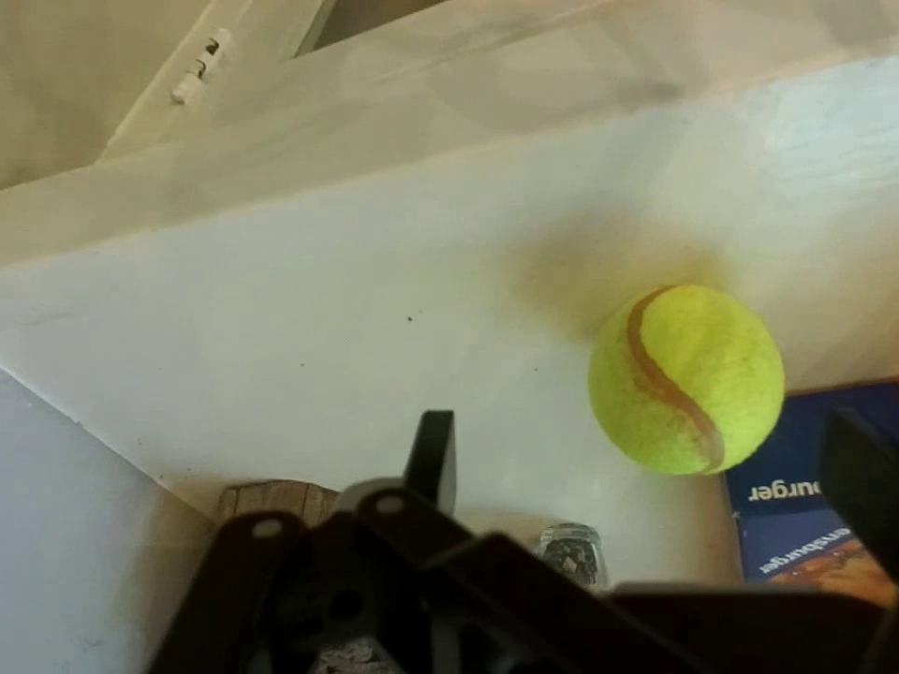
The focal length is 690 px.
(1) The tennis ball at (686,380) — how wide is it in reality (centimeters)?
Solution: roughly 6.0 cm
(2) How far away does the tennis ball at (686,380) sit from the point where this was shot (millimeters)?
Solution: roughly 199 mm
